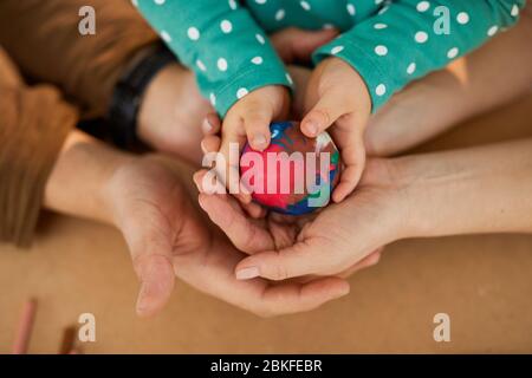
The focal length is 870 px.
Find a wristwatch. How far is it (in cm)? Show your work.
Location: (134, 95)
Edge pixels: (114, 142), (157, 44)
Span in the image = sqrt((157 - 114)^2 + (142 - 44)^2) = 107 px
Real span ≈ 6.8 cm
Depth = focal length * real span / span in the image = 870 * 6.8 / 107 = 55.3 cm
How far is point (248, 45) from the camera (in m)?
0.473
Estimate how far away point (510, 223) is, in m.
0.484
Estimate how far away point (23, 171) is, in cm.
52.4
